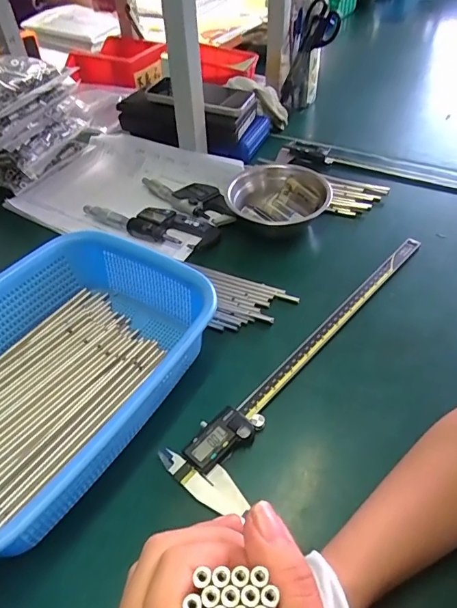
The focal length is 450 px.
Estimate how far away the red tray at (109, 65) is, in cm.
84.0
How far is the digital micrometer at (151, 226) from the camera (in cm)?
58.2
